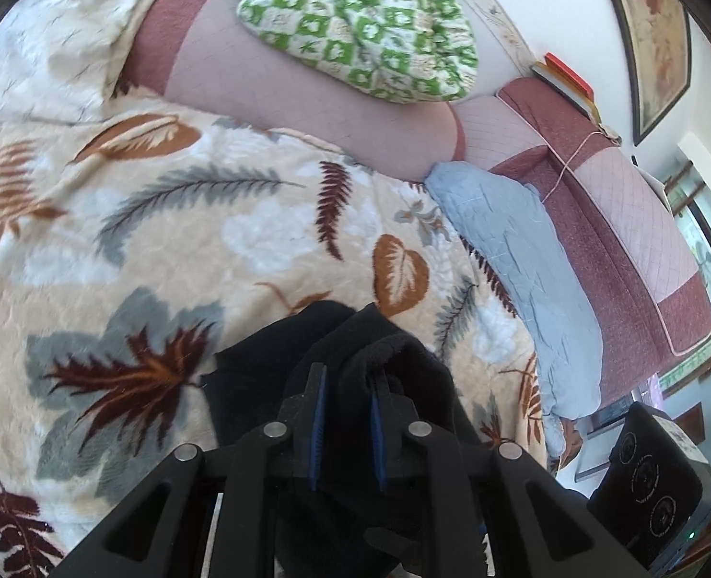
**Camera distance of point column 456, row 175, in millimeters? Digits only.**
598

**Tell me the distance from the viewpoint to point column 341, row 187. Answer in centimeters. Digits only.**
42.9

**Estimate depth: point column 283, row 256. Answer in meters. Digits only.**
0.280

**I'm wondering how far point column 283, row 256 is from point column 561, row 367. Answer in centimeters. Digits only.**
48.2

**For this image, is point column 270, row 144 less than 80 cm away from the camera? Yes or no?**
yes

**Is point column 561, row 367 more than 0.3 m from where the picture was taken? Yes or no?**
yes

